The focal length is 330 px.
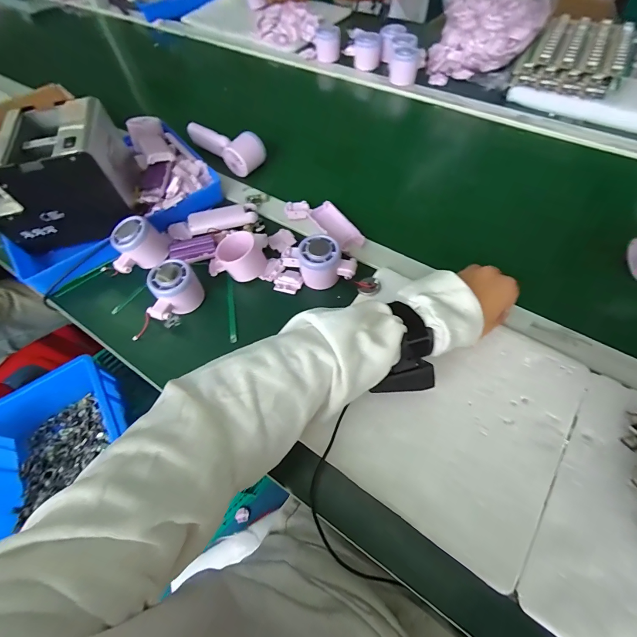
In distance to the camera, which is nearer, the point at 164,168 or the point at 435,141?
the point at 164,168

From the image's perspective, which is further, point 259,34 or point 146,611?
point 259,34

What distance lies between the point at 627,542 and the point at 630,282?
1.110 ft

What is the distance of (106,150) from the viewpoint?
45.7 centimetres

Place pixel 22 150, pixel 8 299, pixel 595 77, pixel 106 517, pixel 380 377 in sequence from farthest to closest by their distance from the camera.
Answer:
1. pixel 8 299
2. pixel 595 77
3. pixel 22 150
4. pixel 380 377
5. pixel 106 517

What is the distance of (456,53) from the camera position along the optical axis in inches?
26.65

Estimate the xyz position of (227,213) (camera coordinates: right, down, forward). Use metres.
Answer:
(-0.145, -0.167, 0.527)

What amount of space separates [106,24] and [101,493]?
1.433 m

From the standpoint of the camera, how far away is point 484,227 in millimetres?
815

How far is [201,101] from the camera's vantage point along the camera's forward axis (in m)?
1.398

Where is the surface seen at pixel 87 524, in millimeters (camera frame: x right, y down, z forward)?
(-120, 107, 173)

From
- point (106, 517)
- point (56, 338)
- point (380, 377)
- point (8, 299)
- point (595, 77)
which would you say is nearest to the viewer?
point (106, 517)

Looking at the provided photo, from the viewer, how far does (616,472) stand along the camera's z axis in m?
0.320

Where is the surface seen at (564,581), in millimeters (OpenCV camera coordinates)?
(211, 226, 284)

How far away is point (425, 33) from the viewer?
3.508 ft

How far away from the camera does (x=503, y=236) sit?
2.612 feet

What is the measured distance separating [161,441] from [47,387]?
0.629 metres

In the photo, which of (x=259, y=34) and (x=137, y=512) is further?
(x=259, y=34)

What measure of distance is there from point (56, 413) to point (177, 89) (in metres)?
1.283

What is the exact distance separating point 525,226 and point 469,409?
23.39 inches

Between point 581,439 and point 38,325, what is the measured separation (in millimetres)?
965

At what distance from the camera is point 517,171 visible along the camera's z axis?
73.6 cm

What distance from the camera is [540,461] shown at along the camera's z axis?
13.05 inches
